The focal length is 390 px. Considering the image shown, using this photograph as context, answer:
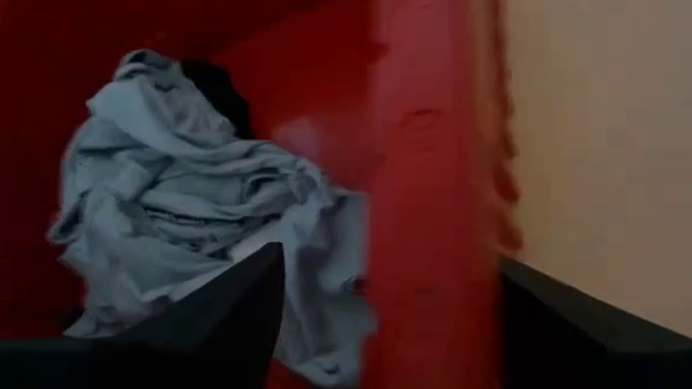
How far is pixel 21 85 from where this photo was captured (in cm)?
43.6

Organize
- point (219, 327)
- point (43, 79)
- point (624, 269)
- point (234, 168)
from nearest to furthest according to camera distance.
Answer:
point (219, 327)
point (624, 269)
point (234, 168)
point (43, 79)

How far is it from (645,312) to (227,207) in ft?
1.022

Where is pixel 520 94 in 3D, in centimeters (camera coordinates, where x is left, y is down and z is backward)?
(-14.4, -8.2, -32.1)

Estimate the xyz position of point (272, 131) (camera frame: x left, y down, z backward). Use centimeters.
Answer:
(8.3, -7.0, -43.3)

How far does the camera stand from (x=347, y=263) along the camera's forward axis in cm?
31.1

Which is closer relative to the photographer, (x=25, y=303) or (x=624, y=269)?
(x=624, y=269)

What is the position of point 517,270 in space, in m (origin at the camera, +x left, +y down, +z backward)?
(-0.038, 0.017, -0.087)

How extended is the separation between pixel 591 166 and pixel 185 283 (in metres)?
0.332

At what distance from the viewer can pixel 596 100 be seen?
29.1 cm

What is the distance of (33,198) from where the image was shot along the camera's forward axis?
0.450 meters

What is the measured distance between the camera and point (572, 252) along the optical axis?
26.5 cm

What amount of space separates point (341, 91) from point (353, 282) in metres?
0.200

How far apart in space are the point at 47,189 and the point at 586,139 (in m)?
0.567

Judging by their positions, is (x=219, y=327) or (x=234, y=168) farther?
(x=234, y=168)

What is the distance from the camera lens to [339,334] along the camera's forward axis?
0.294m

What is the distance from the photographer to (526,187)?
0.967 ft

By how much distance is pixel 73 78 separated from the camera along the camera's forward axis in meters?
0.478

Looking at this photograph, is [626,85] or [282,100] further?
[282,100]

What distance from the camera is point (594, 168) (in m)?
0.276

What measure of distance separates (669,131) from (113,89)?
45.6 centimetres

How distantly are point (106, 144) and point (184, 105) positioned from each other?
86mm

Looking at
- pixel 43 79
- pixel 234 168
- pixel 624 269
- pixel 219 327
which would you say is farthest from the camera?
pixel 43 79
